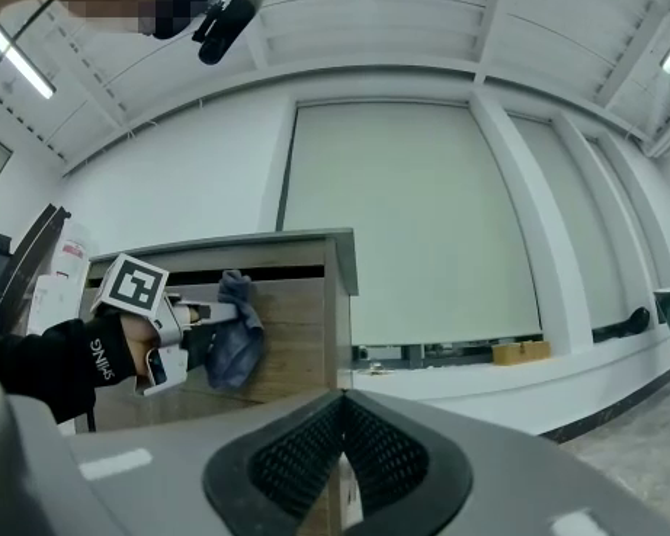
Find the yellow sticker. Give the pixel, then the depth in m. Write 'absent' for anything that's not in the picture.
absent

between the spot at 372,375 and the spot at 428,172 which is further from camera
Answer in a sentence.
The spot at 428,172 is deeper.

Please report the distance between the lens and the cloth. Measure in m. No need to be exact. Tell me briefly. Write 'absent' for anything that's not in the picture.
Maybe 0.3 metres.

